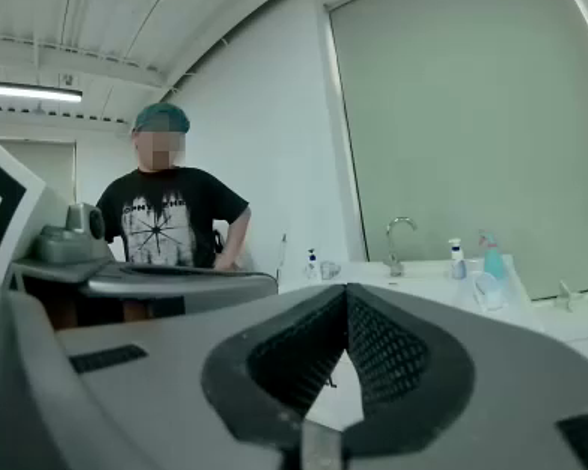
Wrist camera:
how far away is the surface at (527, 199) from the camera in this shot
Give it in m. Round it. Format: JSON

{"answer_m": 0.69}

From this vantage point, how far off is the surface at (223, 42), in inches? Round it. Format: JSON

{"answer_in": 63}

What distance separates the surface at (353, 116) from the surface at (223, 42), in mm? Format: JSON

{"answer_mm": 1501}

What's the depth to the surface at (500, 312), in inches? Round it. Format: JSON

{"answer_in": 19}

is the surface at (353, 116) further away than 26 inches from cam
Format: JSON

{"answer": true}

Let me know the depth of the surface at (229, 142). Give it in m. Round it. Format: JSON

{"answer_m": 1.68}

